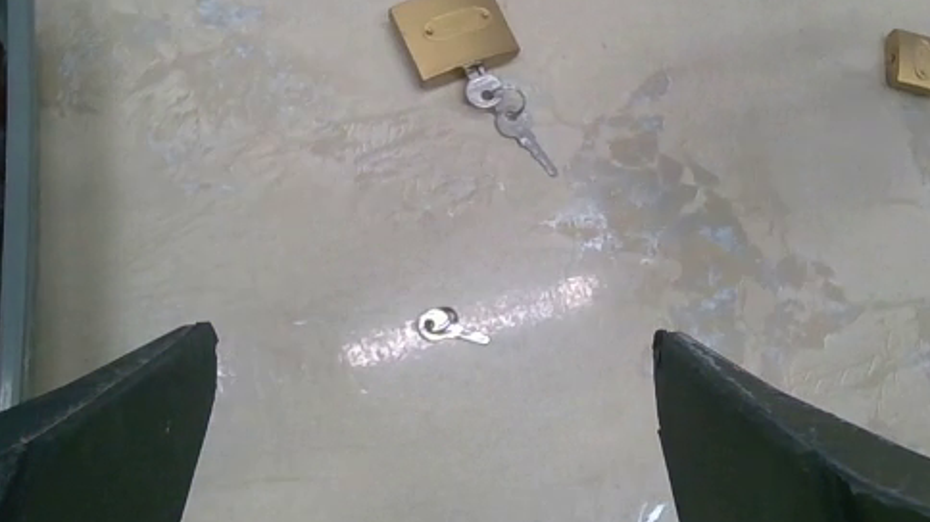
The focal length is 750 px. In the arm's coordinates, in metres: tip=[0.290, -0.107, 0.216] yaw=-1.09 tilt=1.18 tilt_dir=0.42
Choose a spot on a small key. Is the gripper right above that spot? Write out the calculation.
Small key: at (513, 125)
Going straight down, the gripper lands at: (386, 421)
Error right in the image ≈ 0.061 m
Error up in the image ≈ 0.151 m
Image right, in the arm's axes = (cos(yaw), sin(yaw)) = (cos(-1.09), sin(-1.09)) = (0.462, -0.887)
Image up, in the arm's axes = (-sin(yaw), cos(yaw)) = (0.887, 0.462)
Move = error right · image right + error up · image up = 0.061 · (0.462, -0.887) + 0.151 · (0.887, 0.462) = (0.162, 0.016) m
New position = tip + move = (0.290, -0.107) + (0.162, 0.016) = (0.452, -0.091) m
Distance to move = √(0.162² + 0.016²) = 0.163 m
Lined up (within 0.02 m)? 0.163 ≥ 0.02, so no
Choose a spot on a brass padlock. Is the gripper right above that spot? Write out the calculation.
Brass padlock: at (915, 58)
Going straight down, the gripper lands at: (386, 421)
Error right in the image ≈ 0.305 m
Error up in the image ≈ 0.211 m
Image right, in the arm's axes = (cos(yaw), sin(yaw)) = (cos(-1.09), sin(-1.09)) = (0.462, -0.887)
Image up, in the arm's axes = (-sin(yaw), cos(yaw)) = (0.887, 0.462)
Move = error right · image right + error up · image up = 0.305 · (0.462, -0.887) + 0.211 · (0.887, 0.462) = (0.328, -0.173) m
New position = tip + move = (0.290, -0.107) + (0.328, -0.173) = (0.618, -0.280) m
Distance to move = √(0.328² + (-0.173)²) = 0.371 m
Lined up (within 0.02 m)? 0.371 ≥ 0.02, so no
